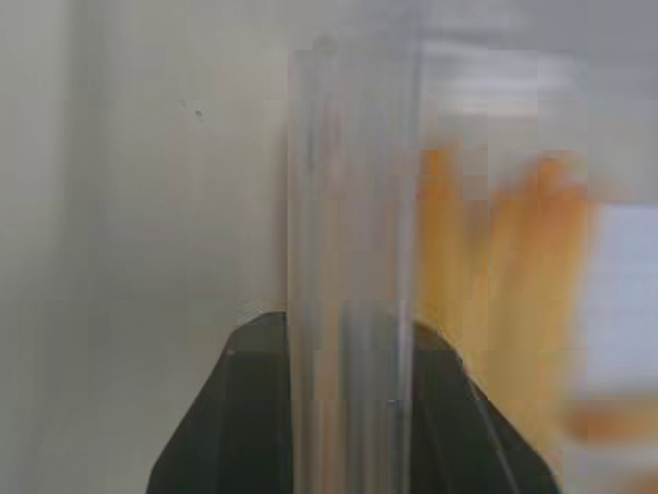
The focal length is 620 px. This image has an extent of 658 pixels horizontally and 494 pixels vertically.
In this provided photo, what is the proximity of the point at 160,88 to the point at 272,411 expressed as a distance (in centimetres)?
7.7

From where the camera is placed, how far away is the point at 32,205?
10.9 centimetres

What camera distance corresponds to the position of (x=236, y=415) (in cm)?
6.7

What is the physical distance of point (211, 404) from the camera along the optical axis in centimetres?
6.9

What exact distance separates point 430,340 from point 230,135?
2.48 inches

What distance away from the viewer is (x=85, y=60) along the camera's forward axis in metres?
0.116

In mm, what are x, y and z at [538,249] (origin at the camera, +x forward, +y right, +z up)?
(125, 41, -1)

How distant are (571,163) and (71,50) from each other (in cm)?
10.4

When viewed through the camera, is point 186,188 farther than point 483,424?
Yes

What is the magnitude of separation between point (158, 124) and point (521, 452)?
0.088m

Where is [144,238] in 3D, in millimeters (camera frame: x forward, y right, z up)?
(115, -35, 2)

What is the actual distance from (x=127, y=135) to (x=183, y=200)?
1.6 cm

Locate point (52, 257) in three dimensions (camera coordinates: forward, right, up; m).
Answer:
(0.108, -0.050, -0.002)

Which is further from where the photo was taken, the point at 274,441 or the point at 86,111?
the point at 86,111

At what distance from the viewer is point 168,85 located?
0.121 m

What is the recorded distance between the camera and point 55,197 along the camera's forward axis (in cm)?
11.0

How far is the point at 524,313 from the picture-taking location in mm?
123

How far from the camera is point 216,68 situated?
124mm

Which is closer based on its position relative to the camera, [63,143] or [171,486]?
[171,486]

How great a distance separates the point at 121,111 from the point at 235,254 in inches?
1.38

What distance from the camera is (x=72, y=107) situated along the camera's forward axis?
0.114 metres
